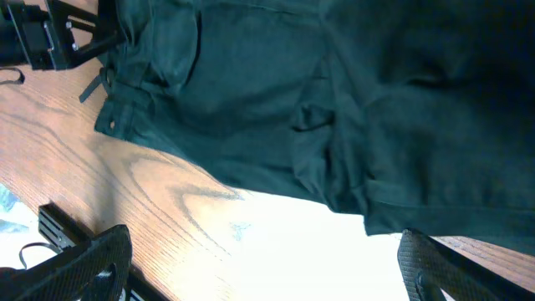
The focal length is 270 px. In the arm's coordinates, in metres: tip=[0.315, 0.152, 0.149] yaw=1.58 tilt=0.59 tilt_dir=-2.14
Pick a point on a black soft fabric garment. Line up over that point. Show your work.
Black soft fabric garment: pixel (346, 104)
Going straight down, the gripper lands at: (348, 179)
Gap right in the image ≈ -0.004 m
Gap up in the image ≈ 0.057 m
Image right, in the arm's axes = (cos(yaw), sin(yaw)) = (cos(1.58), sin(1.58)) = (-0.009, 1.000)
Image up, in the arm's axes = (-sin(yaw), cos(yaw)) = (-1.000, -0.009)
Move = gap right × image right + gap up × image up = -0.004 × (-0.009, 1.000) + 0.057 × (-1.000, -0.009) = (-0.057, -0.005) m
New position = tip + move = (0.315, 0.152) + (-0.057, -0.005) = (0.258, 0.147) m
Distance to move = √((-0.057)² + (-0.005)²) = 0.057 m
Already lined up (within 0.02 m)? 0.057 ≥ 0.02, so no
